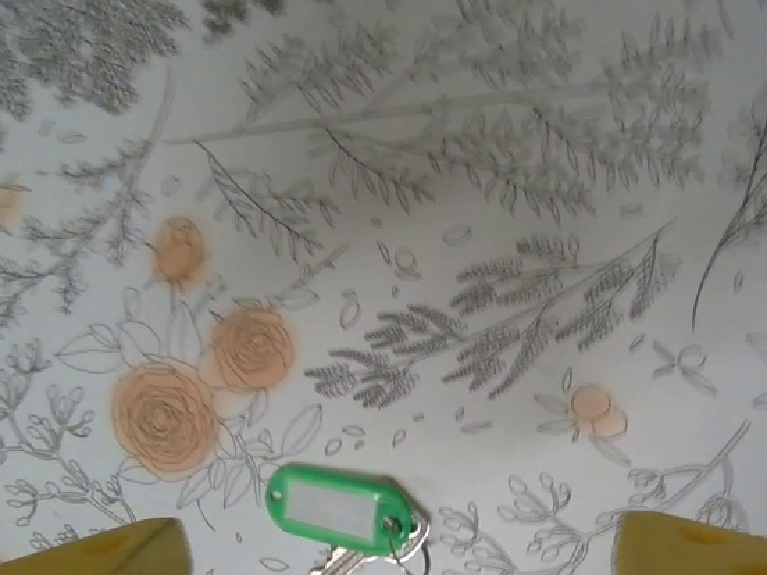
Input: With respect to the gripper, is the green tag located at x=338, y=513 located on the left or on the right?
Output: left
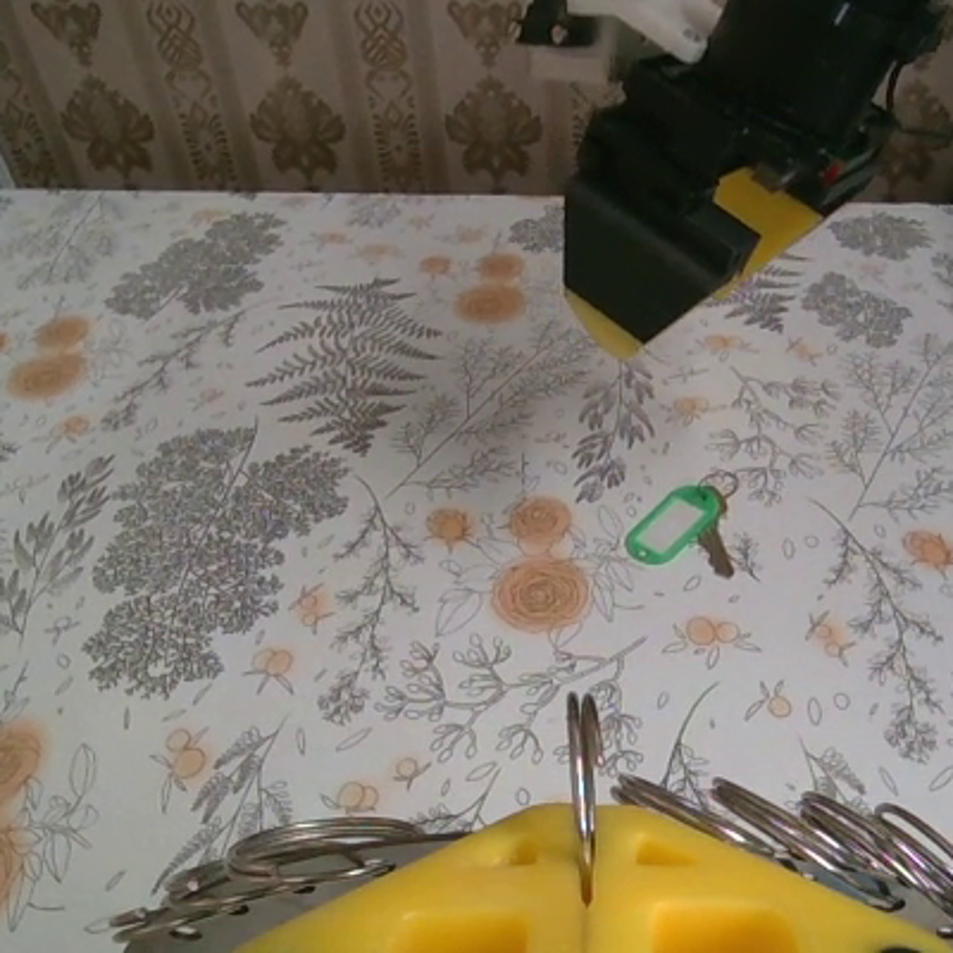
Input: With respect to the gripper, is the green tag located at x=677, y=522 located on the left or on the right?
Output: right
